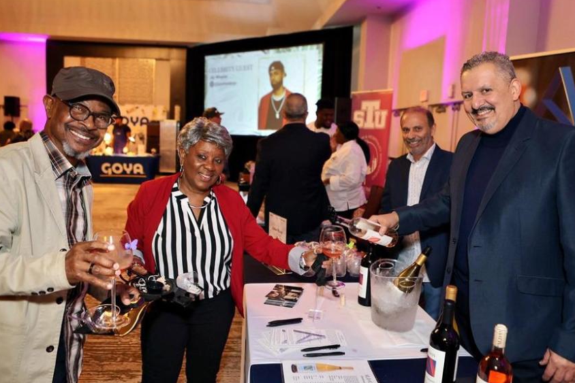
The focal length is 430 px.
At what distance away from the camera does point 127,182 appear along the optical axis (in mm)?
11040

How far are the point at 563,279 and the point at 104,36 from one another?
41.9ft

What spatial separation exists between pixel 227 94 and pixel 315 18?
2975mm

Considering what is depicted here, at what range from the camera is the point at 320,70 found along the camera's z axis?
918 centimetres

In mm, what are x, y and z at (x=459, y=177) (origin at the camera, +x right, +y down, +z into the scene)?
(711, -56, 1807)

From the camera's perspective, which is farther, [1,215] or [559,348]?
[559,348]

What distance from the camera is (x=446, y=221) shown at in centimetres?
215

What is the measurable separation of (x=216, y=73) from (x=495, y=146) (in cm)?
1056

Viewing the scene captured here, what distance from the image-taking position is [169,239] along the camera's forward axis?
1.83 m

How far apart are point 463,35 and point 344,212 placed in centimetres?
287

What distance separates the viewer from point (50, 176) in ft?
4.29

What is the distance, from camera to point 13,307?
124cm

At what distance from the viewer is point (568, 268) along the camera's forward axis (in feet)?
4.80

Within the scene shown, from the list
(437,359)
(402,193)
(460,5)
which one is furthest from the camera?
(460,5)

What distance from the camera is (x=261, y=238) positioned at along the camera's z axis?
2.04m

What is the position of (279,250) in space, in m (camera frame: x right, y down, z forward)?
(-0.04, 0.28, 2.03)

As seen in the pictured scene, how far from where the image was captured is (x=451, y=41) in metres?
5.69

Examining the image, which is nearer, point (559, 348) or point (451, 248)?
point (559, 348)

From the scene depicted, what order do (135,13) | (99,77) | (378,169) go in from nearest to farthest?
1. (99,77)
2. (378,169)
3. (135,13)

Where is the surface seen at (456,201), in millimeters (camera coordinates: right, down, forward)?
(688, 42, 1784)

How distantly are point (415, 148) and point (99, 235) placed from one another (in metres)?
2.13

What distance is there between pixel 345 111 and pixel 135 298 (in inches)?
273

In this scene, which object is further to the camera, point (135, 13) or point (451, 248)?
point (135, 13)
